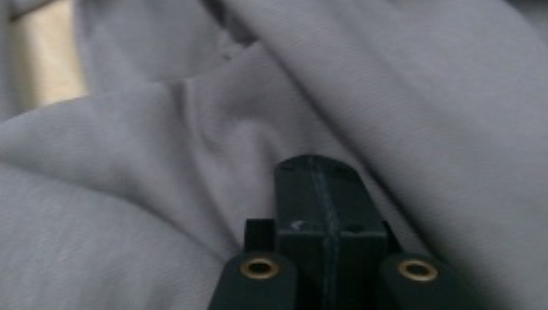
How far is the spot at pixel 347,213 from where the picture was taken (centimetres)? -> 8.0 cm
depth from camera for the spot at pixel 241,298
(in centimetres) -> 6.4 cm
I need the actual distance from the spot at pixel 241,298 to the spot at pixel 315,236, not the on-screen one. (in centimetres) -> 1.7 cm
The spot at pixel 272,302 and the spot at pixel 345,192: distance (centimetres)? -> 3.0 cm
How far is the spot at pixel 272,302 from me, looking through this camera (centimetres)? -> 6.3 cm
